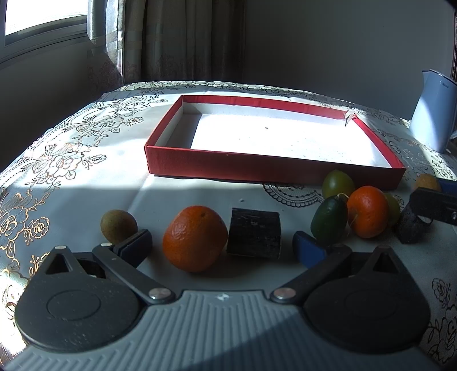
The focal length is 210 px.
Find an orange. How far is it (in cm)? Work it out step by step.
Position in the image: (194, 241)
Endpoints: (170, 222), (219, 255)
Apparent span = sqrt((219 - 170)^2 + (255 - 222)^2) = 59 px
True span ≈ 3.5 cm
Depth = focal length * true span / apparent span = 210 * 3.5 / 59 = 12.5 cm
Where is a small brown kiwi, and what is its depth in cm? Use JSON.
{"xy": [118, 224], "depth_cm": 13.3}
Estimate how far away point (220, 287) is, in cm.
12.5
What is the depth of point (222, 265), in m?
0.139
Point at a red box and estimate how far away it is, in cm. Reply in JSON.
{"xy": [172, 161], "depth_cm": 19.9}
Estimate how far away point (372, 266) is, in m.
0.066
